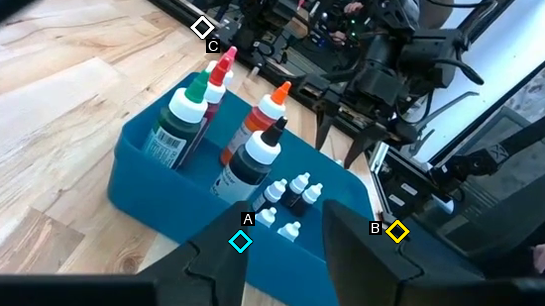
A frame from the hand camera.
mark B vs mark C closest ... Mark B
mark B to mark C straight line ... 57 cm
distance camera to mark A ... 8 cm
